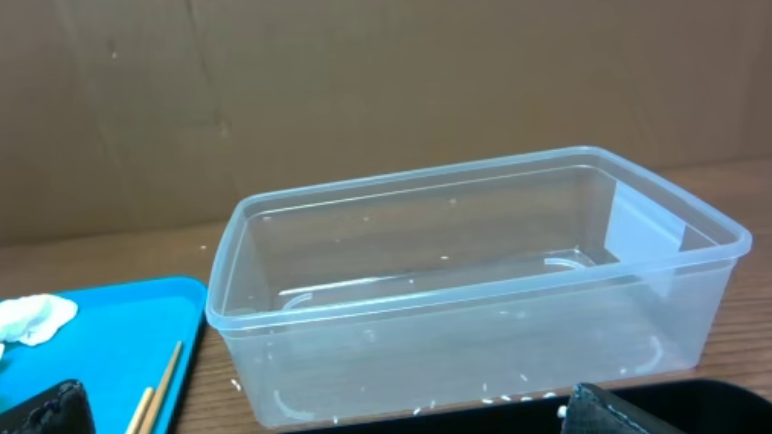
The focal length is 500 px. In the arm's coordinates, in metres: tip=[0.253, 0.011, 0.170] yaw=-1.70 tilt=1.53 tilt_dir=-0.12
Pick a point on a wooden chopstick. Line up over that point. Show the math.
Wooden chopstick: pixel (151, 414)
Spot straight below the gripper: below the picture
Gap right in the picture ~ -0.151 m
Gap up in the picture ~ 0.178 m
Picture right, in the arm's axes = (cos(yaw), sin(yaw)) = (cos(-1.70), sin(-1.70)) = (-0.129, -0.992)
Picture up, in the arm's axes = (-sin(yaw), cos(yaw)) = (0.992, -0.129)
Move = gap right * picture right + gap up * picture up = -0.151 * (-0.129, -0.992) + 0.178 * (0.992, -0.129) = (0.196, 0.127) m
Target = tip + move = (0.253, 0.011) + (0.196, 0.127) = (0.449, 0.138) m
Length of the move = sqrt(0.196**2 + 0.127**2) = 0.234 m
Lined up before moving (within 0.02 m)? 0.234 >= 0.02, so no
